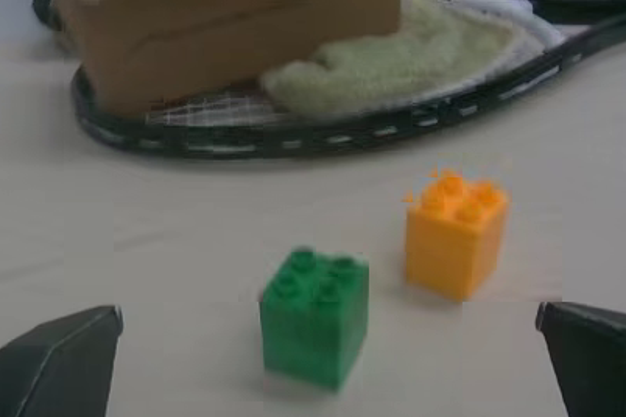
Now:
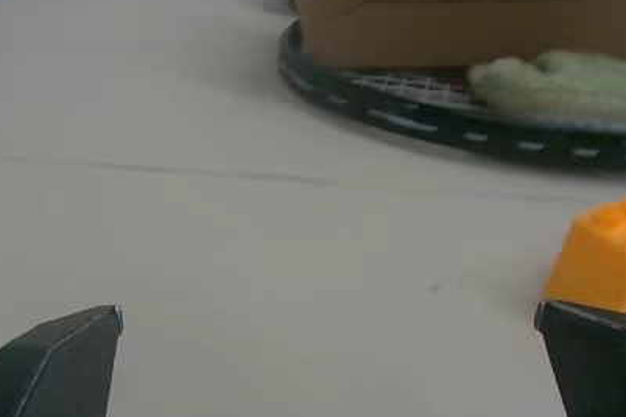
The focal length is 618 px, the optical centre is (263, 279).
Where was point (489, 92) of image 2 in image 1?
[288, 99]
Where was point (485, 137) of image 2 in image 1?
[299, 142]
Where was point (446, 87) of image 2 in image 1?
[245, 101]
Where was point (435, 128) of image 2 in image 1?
[253, 146]
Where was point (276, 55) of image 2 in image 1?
[72, 111]
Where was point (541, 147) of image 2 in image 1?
[349, 138]
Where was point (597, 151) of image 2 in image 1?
[395, 127]
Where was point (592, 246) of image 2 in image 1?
[429, 228]
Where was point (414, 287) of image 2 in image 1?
hidden
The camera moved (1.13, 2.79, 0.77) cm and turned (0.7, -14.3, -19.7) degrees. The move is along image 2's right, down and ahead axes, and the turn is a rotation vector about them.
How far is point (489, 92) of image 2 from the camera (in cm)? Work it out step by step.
Same point in image 1: (288, 99)
Lens distortion: small
With the camera's turn undone = (288, 99) rotated by (-0.7, 14.3, 19.7) degrees = (507, 145)
Shift in y = 145 - 92 = 53 px
Pixels from centre = 145 - 279 = -134 px
Depth = (focal length * move down - pixels from centre * move ahead) / shift = (618 * 2.79 - (-134) * 0.77) / 53 = (1724.22 - (-103.18)) / 53 = 1827.4 / 53 = 34.5 cm
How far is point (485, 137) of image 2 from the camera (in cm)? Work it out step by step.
Same point in image 1: (299, 142)
Lens distortion: small
With the camera's turn undone = (299, 142) rotated by (-0.7, 14.3, 19.7) degrees = (502, 191)
Shift in y = 191 - 137 = 54 px
Pixels from centre = 191 - 279 = -88 px
Depth = (focal length * move down - pixels from centre * move ahead) / shift = (618 * 2.79 - (-88) * 0.77) / 54 = (1724.22 - (-67.76)) / 54 = 1791.98 / 54 = 33.2 cm
